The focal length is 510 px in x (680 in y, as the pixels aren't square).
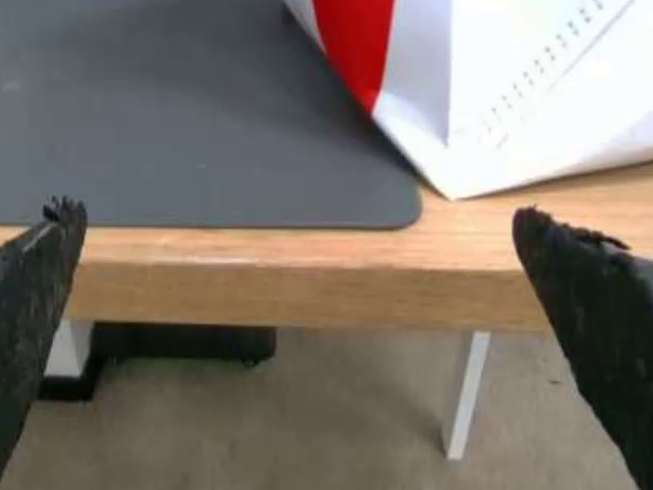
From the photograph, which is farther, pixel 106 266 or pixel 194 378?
pixel 194 378

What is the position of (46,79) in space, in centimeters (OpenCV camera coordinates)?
(-19.1, -8.4, 32.2)

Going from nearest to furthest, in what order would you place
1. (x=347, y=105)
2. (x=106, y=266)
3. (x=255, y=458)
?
(x=106, y=266), (x=347, y=105), (x=255, y=458)

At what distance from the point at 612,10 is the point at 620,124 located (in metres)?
0.042

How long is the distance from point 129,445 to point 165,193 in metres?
0.935

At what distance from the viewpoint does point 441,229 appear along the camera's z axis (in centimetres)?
23.1

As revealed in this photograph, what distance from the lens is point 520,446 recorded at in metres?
1.160

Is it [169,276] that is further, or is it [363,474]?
[363,474]

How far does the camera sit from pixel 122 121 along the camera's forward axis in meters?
0.286

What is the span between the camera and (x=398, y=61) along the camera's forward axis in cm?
23.3

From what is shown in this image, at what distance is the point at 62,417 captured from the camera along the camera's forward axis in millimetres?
1073

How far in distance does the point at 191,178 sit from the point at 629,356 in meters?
0.194

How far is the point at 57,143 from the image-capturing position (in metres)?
0.265

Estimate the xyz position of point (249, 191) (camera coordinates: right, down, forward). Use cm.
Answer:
(-3.7, -1.9, 24.1)

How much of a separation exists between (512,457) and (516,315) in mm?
1006

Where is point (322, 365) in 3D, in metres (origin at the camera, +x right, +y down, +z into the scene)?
(-0.015, 0.218, 1.249)

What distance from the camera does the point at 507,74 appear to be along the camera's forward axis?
0.760 ft

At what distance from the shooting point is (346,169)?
25.8cm

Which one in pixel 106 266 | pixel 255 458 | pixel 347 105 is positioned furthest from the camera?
pixel 255 458

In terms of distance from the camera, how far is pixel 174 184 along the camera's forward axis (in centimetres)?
24.2

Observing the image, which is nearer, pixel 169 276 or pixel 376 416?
pixel 169 276

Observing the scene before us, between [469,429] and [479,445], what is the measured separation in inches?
1.37

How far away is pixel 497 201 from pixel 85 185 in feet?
0.648
